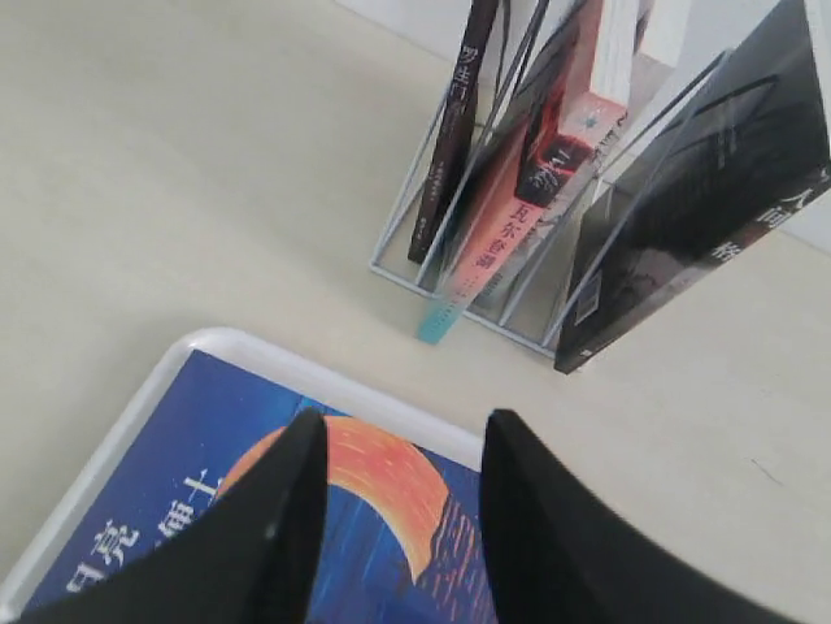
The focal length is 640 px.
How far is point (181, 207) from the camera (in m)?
0.429
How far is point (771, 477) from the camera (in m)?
0.416
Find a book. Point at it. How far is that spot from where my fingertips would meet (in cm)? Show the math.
Where the fingertips would meet: at (409, 455), depth ≈ 12.0 cm
Book: at (748, 159), depth ≈ 30.8 cm
Forward = object depth − fingertip depth = 30.8 − 12.0 = 18.8 cm
Right of the fingertips ≈ 16.0 cm
Down from the fingertips ≈ -9.2 cm
Straight-line distance = √(forward² + right² + down²) = √(18.8² + 16.0² + (-9.2)²) = 26.3 cm
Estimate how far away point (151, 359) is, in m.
0.366
